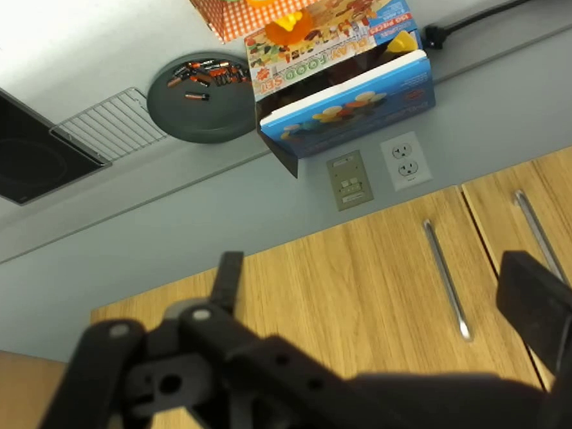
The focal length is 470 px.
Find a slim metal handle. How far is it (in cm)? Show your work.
Pixel: (426, 223)
Endpoints: (426, 219), (468, 341)
Span in the image = sqrt((468 - 426)^2 + (341 - 219)^2) = 129 px
Physical span: about 11.2 cm
Distance from the camera = focal length * physical span / span in the image = 470 * 11.2 / 129 = 40.8 cm
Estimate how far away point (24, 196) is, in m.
1.21
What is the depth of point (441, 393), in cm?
9.2
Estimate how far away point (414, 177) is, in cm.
85.8
